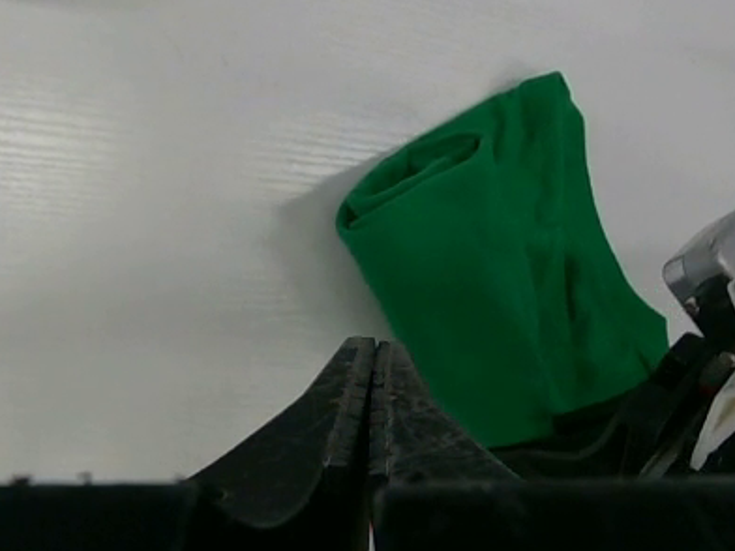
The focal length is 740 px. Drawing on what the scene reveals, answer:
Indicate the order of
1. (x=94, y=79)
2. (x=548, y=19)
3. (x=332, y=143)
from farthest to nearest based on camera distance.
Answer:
(x=548, y=19) → (x=332, y=143) → (x=94, y=79)

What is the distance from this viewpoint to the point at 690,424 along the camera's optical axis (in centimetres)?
25.1

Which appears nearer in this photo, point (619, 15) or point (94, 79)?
point (94, 79)

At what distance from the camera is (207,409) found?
0.34m

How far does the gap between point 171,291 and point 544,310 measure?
18.9 cm

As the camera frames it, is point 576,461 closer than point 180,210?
Yes

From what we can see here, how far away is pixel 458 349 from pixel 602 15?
0.21 meters

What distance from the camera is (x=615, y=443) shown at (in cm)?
26.8

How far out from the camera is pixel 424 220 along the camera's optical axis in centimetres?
32.0

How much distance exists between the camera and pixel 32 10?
0.31 metres

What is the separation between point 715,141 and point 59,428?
0.40 m

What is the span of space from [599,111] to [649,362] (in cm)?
14.4

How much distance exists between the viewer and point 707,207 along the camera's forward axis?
0.44 metres

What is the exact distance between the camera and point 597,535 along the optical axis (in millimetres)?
32

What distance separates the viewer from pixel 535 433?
1.084ft

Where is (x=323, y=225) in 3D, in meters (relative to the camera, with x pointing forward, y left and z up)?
(0.358, 0.021, 0.024)

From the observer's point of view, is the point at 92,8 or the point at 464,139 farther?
the point at 464,139

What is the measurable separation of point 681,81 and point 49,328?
369 millimetres

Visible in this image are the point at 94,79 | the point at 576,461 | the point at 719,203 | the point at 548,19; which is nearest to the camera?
the point at 576,461

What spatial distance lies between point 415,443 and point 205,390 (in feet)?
0.87

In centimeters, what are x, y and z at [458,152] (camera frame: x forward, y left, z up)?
(35.1, -4.4, 5.9)

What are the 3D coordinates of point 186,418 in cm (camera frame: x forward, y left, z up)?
(33.9, 8.2, -6.5)

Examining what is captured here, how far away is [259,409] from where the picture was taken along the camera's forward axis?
35.2 centimetres
